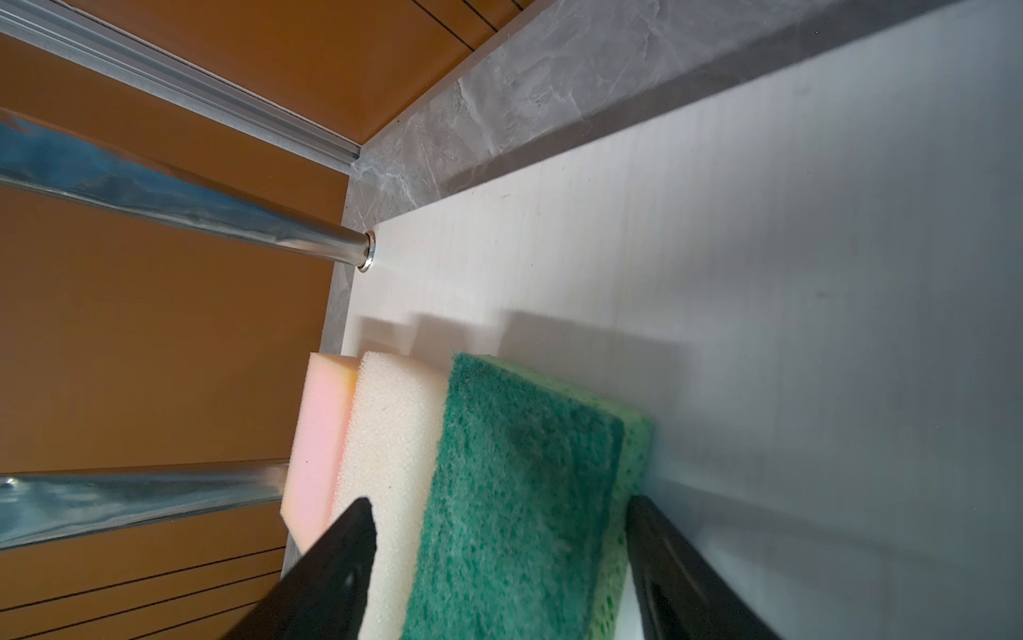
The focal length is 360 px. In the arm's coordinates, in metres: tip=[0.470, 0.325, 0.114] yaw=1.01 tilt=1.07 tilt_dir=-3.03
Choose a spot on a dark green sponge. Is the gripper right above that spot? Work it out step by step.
Dark green sponge: at (514, 497)
Spot straight below the gripper: (529, 507)
Offset right in the image ≈ -0.006 m
Offset up in the image ≈ 0.002 m
Image right, in the arm's axes = (cos(yaw), sin(yaw)) = (cos(1.01), sin(1.01)) = (0.532, 0.847)
Image up, in the arm's axes = (-sin(yaw), cos(yaw)) = (-0.847, 0.532)
Move = offset right * image right + offset up * image up = -0.006 * (0.532, 0.847) + 0.002 * (-0.847, 0.532) = (-0.005, -0.004) m
Target = tip + move = (0.470, 0.325) + (-0.005, -0.004) = (0.465, 0.321) m
Distance to move = sqrt((-0.005)^2 + (-0.004)^2) = 0.006 m
Lined up (within 0.02 m)? 0.006 < 0.02, so yes
